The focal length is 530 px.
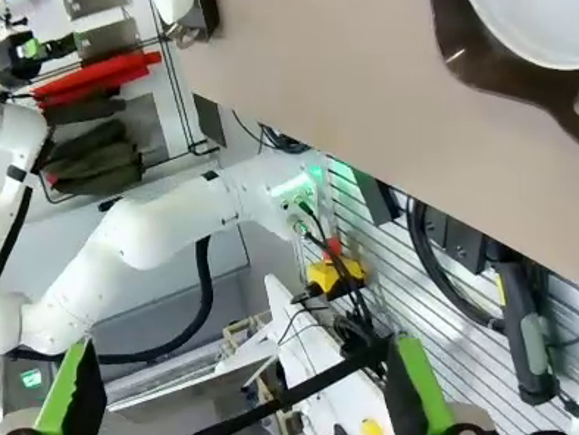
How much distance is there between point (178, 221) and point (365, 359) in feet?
1.346

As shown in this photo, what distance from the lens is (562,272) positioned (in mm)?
331

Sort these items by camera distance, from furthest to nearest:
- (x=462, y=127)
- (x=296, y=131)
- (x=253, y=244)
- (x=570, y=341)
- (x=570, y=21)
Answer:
(x=253, y=244) → (x=296, y=131) → (x=570, y=341) → (x=462, y=127) → (x=570, y=21)

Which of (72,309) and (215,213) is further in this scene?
(215,213)

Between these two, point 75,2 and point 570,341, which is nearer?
point 570,341

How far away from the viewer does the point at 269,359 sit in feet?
3.498

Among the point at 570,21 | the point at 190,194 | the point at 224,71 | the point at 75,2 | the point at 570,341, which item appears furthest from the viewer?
the point at 75,2

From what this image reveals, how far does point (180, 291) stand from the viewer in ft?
16.163

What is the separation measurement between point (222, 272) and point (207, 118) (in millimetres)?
1600

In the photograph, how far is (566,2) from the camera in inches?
9.71

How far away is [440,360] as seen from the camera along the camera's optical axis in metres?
0.824

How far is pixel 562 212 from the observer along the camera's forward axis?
31.6 cm

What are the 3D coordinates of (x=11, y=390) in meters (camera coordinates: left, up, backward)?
(2.188, -1.402, -3.684)

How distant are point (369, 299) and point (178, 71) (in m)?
3.480

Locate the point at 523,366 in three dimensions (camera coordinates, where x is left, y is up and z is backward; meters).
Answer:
(-0.269, -0.168, -0.551)

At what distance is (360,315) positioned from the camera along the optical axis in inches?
38.41

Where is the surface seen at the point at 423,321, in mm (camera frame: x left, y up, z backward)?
(-218, -166, -831)

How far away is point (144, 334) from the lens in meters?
4.913

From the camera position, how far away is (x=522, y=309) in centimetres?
53.9

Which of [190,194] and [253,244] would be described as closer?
[190,194]

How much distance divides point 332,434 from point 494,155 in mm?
1108

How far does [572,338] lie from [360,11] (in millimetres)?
410

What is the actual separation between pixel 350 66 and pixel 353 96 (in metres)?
0.030
